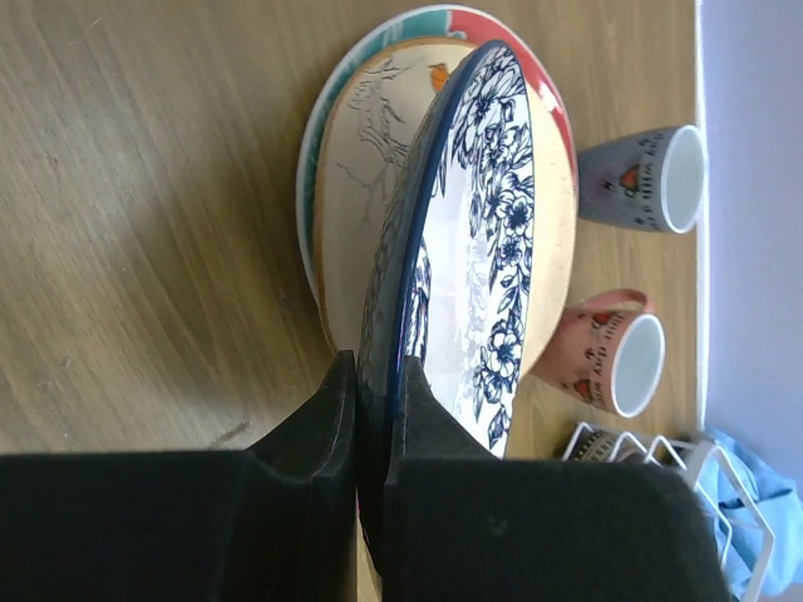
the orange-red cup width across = 8 cm
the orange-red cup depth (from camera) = 30 cm
